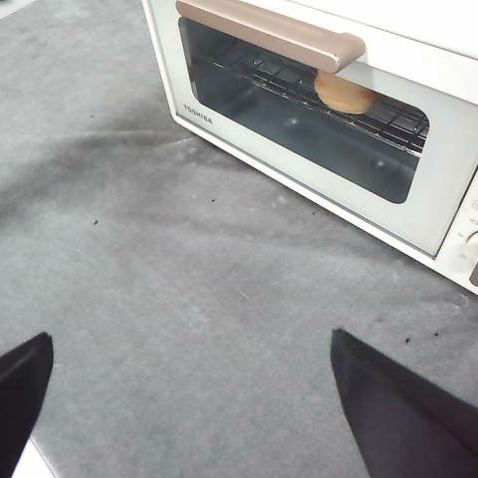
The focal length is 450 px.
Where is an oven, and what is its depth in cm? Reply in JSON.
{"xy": [463, 150], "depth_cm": 26.0}
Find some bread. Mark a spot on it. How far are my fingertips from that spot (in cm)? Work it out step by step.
Where the fingertips would meet: pixel (194, 345), depth: about 12.3 cm
Bread: pixel (343, 94), depth: about 34.6 cm
Ahead = object depth - fingertip depth = 34.6 - 12.3 = 22.3 cm
Right of the fingertips: about 11.6 cm
Down from the fingertips: about -14.0 cm
Total distance = sqrt(ahead^2 + right^2 + down^2) = sqrt(22.3^2 + 11.6^2 + (-14.0)^2) = 28.8 cm
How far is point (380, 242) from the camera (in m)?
0.396
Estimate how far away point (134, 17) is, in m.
0.688
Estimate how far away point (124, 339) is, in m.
0.383
